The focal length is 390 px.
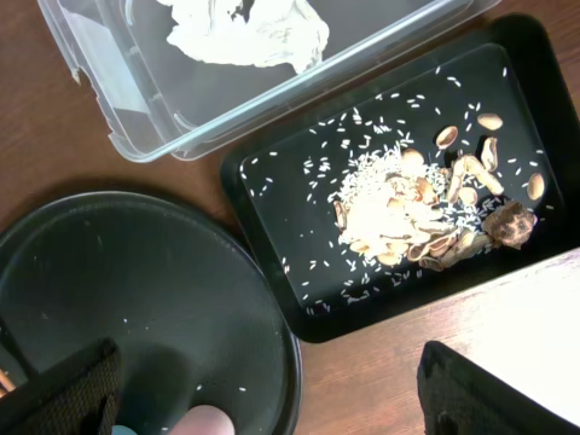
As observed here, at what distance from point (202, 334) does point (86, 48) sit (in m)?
0.274

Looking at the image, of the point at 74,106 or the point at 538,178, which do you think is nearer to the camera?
the point at 538,178

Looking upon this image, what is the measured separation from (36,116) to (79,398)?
397mm

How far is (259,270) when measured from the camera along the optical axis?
364mm

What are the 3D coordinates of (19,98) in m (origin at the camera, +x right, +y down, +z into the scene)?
(-0.272, -0.120, 0.377)

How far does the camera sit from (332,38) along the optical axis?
33.8 cm

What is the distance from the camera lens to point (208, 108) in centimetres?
35.7

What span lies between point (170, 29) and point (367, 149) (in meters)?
0.209

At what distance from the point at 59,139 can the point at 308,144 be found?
249mm

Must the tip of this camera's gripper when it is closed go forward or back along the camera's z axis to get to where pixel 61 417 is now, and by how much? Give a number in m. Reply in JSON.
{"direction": "back", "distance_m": 0.028}

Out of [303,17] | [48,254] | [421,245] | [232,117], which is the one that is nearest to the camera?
[232,117]

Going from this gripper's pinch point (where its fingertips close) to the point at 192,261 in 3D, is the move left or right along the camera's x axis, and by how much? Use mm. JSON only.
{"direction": "left", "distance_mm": 90}

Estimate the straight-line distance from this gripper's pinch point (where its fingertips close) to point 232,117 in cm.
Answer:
19.7

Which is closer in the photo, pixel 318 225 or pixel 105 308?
pixel 318 225

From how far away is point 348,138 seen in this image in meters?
0.353

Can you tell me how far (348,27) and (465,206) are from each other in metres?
0.185

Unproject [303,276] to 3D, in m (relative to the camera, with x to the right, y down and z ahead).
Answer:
(0.013, 0.056, 0.376)

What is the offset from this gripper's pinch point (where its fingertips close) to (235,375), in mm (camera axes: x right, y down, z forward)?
(-50, 126, 301)

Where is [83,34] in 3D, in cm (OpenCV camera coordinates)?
(-15.4, -13.7, 28.2)

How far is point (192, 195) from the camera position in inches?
14.77

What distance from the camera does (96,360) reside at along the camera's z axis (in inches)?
3.15

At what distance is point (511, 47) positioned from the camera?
327 millimetres

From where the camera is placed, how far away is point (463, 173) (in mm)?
345

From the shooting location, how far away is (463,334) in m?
0.374

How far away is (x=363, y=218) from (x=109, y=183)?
0.819ft

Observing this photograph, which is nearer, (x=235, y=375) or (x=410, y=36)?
(x=410, y=36)

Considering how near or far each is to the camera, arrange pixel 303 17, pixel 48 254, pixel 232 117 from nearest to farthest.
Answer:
pixel 232 117
pixel 303 17
pixel 48 254
